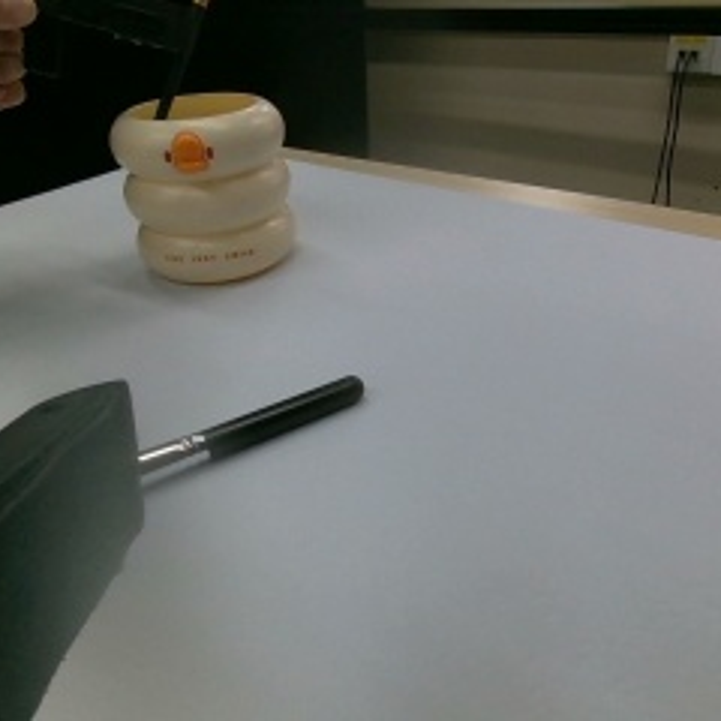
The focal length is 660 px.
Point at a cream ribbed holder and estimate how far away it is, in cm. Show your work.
Position in the image: (199, 157)
Edges: (126, 202), (286, 174)
Size in pixels = √((286 − 126)² + (202 − 174)²) = 162 px
Physical size ≈ 9.6 cm
Depth = focal length × physical size / size in pixels = 660 × 9.6 / 162 = 39.1 cm
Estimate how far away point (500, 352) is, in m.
0.321
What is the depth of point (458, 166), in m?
1.727
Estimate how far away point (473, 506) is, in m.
0.235
